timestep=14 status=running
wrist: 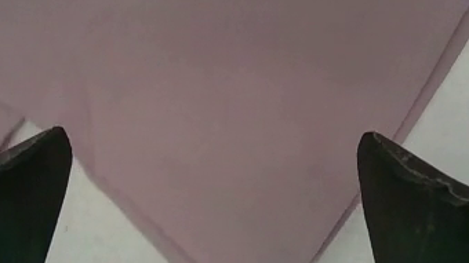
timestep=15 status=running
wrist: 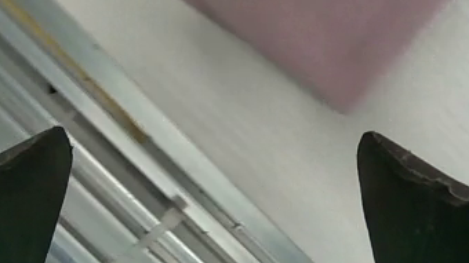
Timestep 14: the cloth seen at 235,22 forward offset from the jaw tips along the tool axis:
17.8 cm
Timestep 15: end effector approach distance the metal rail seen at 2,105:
7.4 cm
